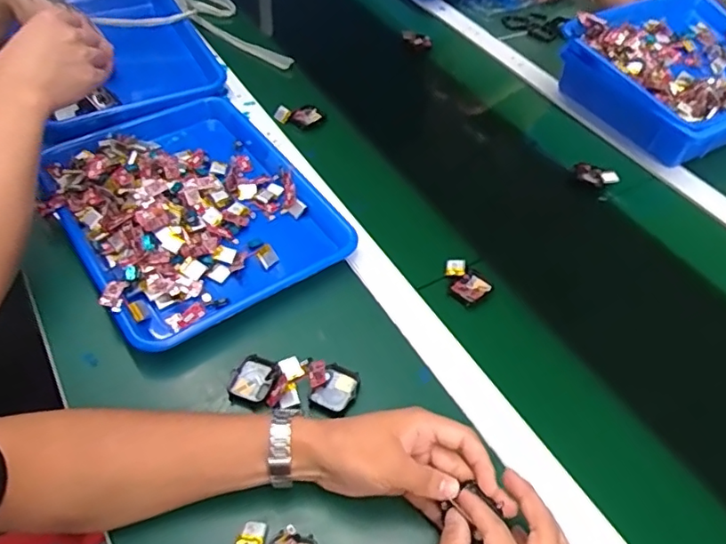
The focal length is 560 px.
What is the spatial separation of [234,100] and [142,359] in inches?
15.99

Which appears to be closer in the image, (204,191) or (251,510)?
(251,510)

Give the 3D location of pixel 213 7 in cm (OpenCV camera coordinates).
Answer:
(-24.0, -42.3, 89.7)

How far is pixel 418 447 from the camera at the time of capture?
16.39 inches

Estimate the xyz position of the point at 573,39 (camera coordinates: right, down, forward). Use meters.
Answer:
(0.291, -0.322, 0.776)

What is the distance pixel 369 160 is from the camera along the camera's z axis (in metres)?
0.722

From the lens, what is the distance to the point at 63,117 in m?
0.707

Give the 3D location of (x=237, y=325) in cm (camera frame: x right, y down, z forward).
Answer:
(-12.4, 5.3, 55.4)

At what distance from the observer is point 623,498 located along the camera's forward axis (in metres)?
0.488

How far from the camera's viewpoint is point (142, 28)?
83.3 cm

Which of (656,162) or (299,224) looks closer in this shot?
(299,224)

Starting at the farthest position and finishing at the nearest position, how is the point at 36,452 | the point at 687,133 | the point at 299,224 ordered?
the point at 687,133 → the point at 299,224 → the point at 36,452

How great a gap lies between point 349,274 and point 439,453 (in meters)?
0.214

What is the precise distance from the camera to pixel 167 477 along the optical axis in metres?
0.406

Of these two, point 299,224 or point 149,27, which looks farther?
point 149,27

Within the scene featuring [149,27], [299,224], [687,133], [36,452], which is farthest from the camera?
[149,27]

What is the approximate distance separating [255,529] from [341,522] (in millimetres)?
65

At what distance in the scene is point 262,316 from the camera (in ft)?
1.838

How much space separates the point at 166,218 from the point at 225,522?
31.3cm

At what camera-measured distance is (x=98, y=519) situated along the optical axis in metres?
0.398

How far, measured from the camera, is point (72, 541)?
1.002 metres

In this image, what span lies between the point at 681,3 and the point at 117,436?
98.7 cm

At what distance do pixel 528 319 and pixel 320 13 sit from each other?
1123 millimetres
